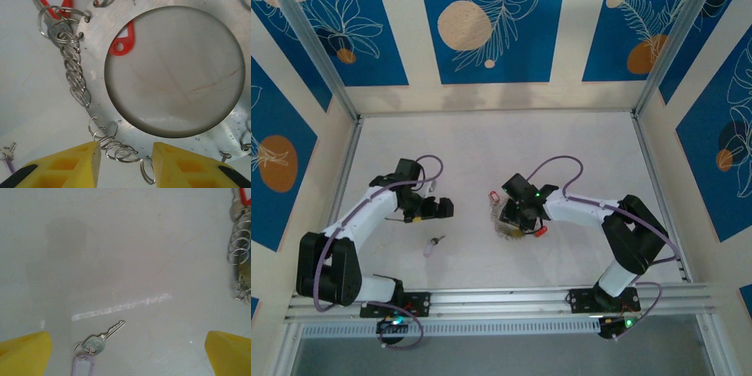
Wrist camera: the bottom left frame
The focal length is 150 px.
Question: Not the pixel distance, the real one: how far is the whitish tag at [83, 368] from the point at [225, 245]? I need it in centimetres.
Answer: Just about 22.5 centimetres.

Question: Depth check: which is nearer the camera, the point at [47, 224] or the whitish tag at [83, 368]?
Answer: Going with the point at [47, 224].

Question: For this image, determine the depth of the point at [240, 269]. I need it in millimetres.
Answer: That's 206 millimetres.

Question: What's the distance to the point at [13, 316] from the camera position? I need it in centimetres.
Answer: Somewhere near 13.3 centimetres.

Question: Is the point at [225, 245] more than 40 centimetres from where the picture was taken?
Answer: no

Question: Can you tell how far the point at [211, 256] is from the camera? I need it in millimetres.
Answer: Close to 191 millimetres.

